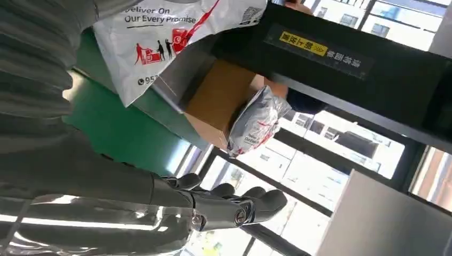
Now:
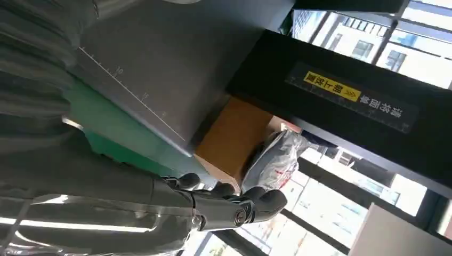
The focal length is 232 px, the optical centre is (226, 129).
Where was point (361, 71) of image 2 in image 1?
[328, 29]
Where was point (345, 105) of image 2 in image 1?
[314, 59]
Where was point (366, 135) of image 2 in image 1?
[331, 83]
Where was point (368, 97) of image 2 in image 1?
[334, 52]
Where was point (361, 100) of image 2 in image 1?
[328, 54]
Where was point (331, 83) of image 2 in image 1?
[303, 41]
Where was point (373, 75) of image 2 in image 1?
[338, 32]
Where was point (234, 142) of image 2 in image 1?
[220, 99]
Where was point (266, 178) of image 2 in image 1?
[250, 129]
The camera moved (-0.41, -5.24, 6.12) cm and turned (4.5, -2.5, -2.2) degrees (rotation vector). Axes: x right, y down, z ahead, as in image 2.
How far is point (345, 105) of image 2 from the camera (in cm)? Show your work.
Match in image 1: (314, 59)
Lens distortion: small
Corrected for the turn = (314, 59) rotated by (-4.5, 2.5, 2.2) degrees = (326, 81)
Parallax in y = 81 − 105 = -24 px
Pixels from centre = 81 − 129 = -48 px
Depth = (focal length × move down − pixels from centre × move ahead) ÷ parallax = (232 × (-5.24) − (-48) × 6.12) ÷ (-24) = (-1215.68 − (-293.76)) ÷ (-24) = -921.92 ÷ (-24) = 38.4 cm
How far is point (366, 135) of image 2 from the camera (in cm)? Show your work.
Match in image 1: (331, 83)
Lens distortion: small
Corrected for the turn = (331, 83) rotated by (-4.5, 2.5, 2.2) degrees = (343, 105)
Parallax in y = 105 − 135 = -30 px
Pixels from centre = 105 − 129 = -24 px
Depth = (focal length × move down − pixels from centre × move ahead) ÷ parallax = (232 × (-5.24) − (-24) × 6.12) ÷ (-30) = (-1215.68 − (-146.88)) ÷ (-30) = -1068.8 ÷ (-30) = 35.6 cm
